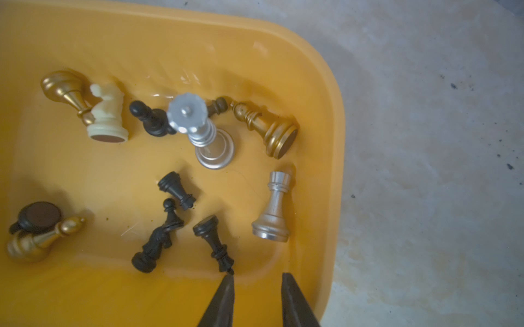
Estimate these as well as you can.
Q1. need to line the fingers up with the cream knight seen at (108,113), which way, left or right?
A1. Left

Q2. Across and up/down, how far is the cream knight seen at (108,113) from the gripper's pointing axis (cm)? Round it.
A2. Left: 12 cm, up: 6 cm

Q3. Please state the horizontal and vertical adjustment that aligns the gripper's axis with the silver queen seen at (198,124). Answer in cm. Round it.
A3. Left: 3 cm, up: 7 cm

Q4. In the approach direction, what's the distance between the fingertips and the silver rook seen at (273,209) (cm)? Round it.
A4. 5 cm

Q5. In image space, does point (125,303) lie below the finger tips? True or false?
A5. True

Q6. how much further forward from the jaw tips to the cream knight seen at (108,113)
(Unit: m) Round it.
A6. 0.08 m

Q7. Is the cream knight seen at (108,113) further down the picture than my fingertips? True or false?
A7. False

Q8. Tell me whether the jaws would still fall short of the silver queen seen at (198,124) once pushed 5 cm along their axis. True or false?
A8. False

